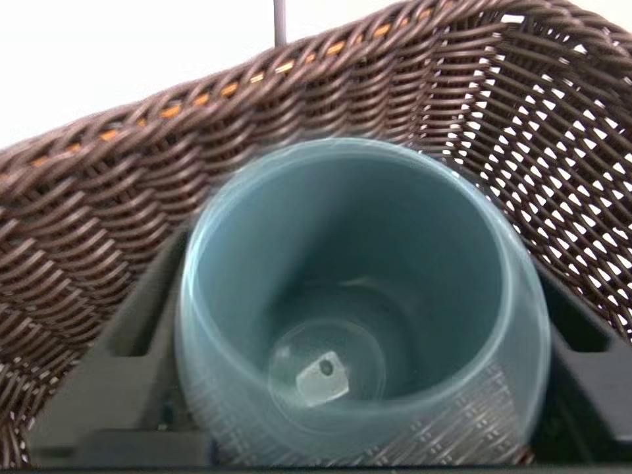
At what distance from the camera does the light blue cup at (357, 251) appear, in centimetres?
About 15.2 cm

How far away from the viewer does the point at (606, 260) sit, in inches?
About 7.4 in

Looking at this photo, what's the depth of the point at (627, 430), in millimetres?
About 69 mm

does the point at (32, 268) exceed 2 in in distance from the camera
Yes

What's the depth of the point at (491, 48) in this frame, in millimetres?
About 184 mm

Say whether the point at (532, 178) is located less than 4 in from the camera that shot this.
No

